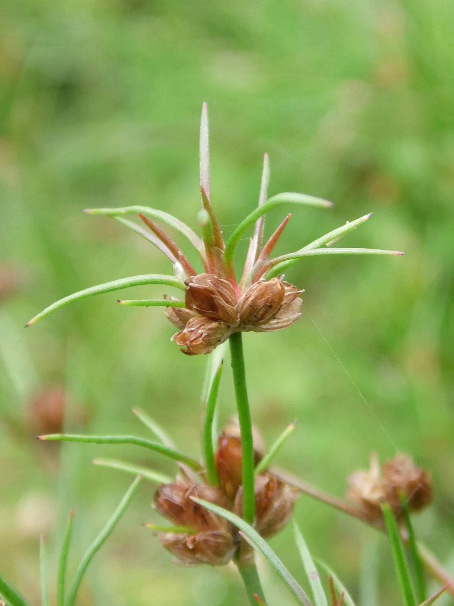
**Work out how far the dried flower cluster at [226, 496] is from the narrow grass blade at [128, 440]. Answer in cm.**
1.1 centimetres

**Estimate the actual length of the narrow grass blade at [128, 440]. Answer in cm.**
1.1 centimetres

